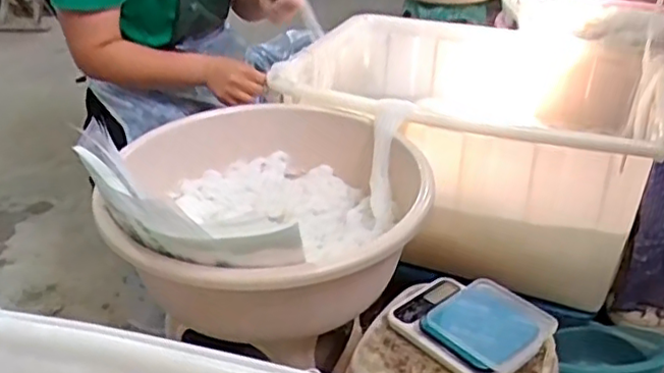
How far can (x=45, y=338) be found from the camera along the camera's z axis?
2.016ft

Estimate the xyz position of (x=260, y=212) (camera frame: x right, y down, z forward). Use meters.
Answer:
(-0.115, 0.041, 1.047)

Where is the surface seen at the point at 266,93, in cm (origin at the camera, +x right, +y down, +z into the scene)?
(-12.3, -17.5, 123.1)

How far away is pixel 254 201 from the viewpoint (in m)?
1.061

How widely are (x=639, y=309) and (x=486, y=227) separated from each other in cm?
35.7

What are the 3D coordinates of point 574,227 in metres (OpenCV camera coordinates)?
(0.394, 0.067, 1.064)

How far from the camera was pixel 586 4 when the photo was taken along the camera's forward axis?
63.98 inches

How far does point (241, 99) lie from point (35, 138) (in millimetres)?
908

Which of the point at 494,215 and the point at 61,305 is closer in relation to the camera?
the point at 494,215

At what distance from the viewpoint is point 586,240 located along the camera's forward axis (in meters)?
1.086

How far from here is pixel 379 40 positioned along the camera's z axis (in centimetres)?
152.4

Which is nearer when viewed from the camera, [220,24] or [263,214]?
[263,214]

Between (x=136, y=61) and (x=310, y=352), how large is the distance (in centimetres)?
60.6

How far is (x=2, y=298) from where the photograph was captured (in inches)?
52.49

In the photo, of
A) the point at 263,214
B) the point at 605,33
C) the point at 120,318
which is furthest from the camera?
the point at 605,33

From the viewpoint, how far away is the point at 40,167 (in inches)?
70.45

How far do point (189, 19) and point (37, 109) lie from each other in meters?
0.837

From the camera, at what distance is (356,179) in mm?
1109

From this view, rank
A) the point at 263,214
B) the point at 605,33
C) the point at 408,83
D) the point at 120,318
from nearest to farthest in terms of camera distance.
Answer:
the point at 263,214
the point at 120,318
the point at 605,33
the point at 408,83

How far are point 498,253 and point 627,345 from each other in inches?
10.05

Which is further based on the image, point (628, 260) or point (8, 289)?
point (8, 289)

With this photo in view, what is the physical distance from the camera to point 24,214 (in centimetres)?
161.6

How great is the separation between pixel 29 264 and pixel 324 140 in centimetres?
76.0
